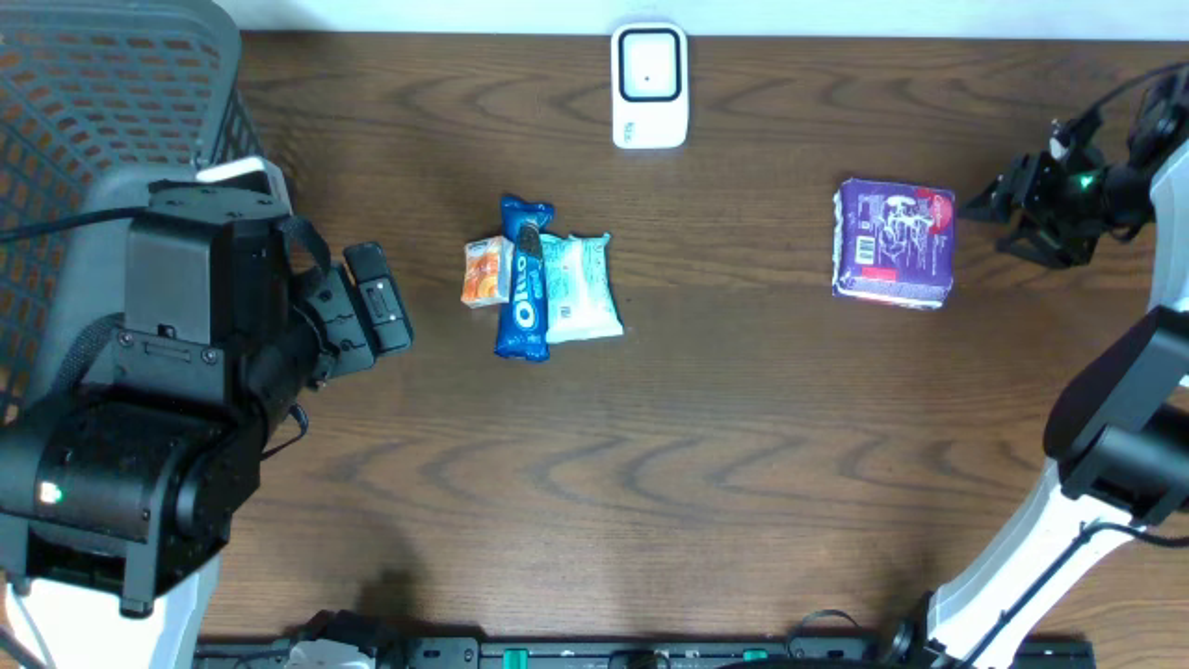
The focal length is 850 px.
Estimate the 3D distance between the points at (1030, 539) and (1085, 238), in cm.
32.9
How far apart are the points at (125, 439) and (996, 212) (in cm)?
72.5
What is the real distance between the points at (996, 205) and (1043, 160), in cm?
5.5
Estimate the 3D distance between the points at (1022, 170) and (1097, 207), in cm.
8.5
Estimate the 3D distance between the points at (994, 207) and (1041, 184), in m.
0.042
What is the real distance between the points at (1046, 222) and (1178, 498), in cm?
30.9
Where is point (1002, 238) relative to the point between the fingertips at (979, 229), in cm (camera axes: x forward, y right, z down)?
0.4, 2.5, 0.9
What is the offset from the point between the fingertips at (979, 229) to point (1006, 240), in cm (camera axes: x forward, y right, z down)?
-0.2, 2.5, 1.2
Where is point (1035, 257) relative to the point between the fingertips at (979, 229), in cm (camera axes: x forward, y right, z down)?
-4.9, 3.1, 3.3
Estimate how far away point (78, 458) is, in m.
0.316
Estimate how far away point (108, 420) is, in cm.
32.6
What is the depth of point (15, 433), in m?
0.319
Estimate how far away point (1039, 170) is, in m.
0.762
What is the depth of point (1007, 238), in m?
0.858
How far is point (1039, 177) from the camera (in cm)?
76.1
